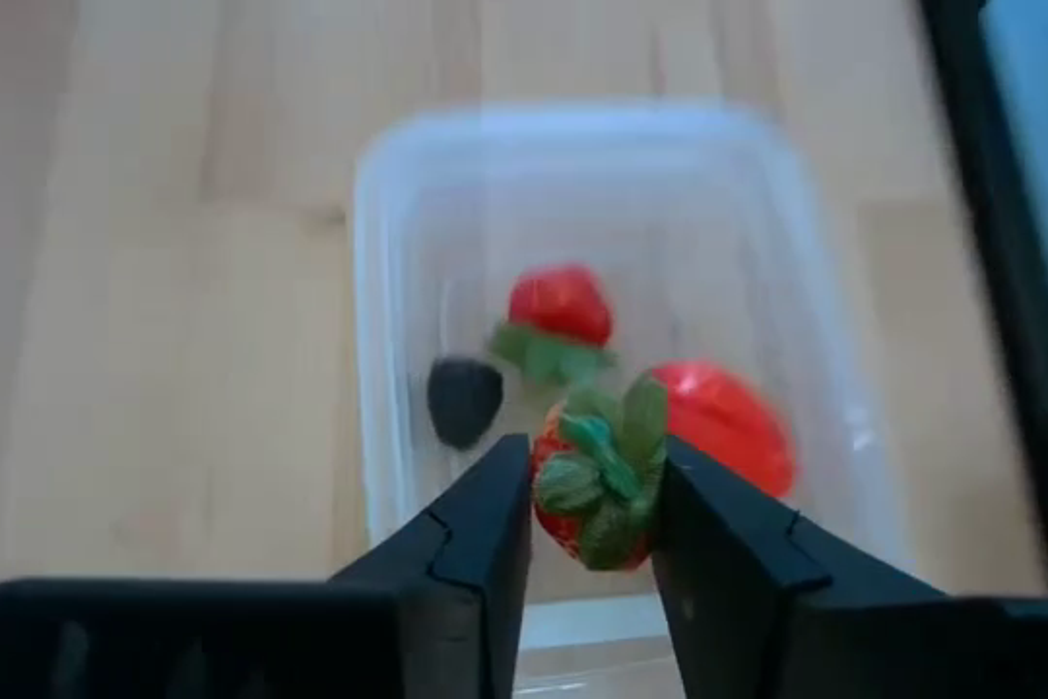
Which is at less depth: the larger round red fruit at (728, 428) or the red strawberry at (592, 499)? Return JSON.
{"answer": "red strawberry"}

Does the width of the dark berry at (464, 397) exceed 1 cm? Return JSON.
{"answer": true}

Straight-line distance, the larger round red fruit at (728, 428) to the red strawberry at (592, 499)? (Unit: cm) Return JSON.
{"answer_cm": 8.2}

